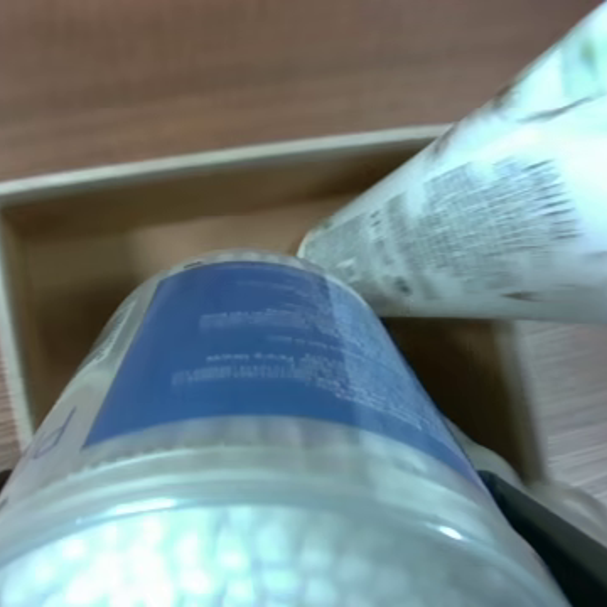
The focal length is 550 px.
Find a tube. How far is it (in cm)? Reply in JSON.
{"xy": [590, 209], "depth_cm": 12.0}
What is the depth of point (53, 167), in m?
0.276
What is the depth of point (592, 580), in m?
0.061
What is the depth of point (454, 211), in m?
0.155
